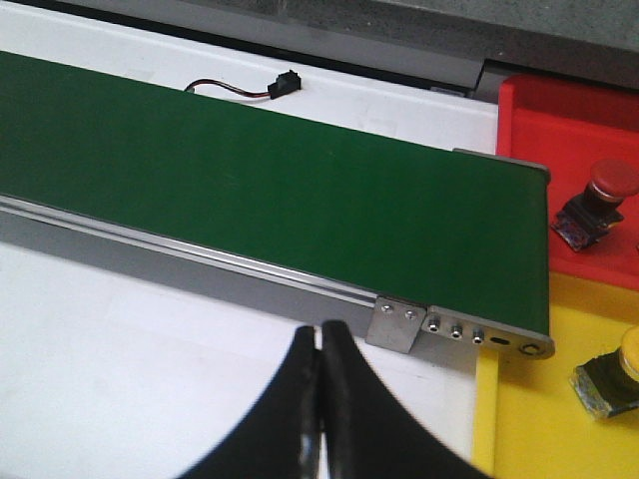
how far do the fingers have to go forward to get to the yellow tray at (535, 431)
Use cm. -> 16.5 cm forward.
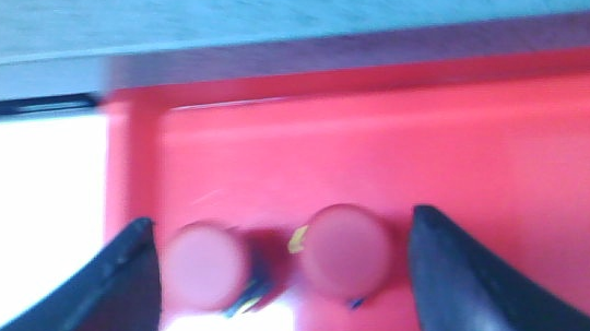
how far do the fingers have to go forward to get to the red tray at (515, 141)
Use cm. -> 16.7 cm forward.
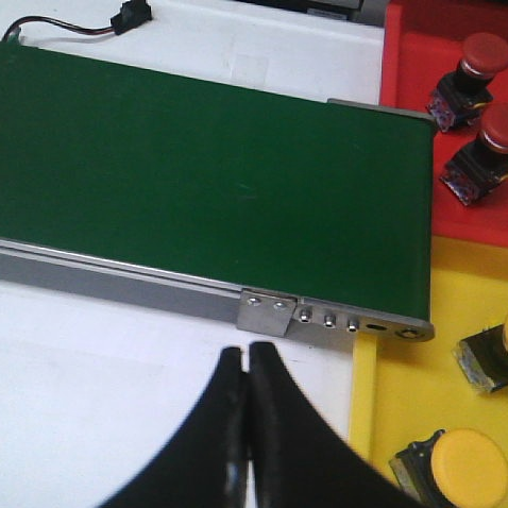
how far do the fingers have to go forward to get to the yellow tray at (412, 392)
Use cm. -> 18.9 cm forward.
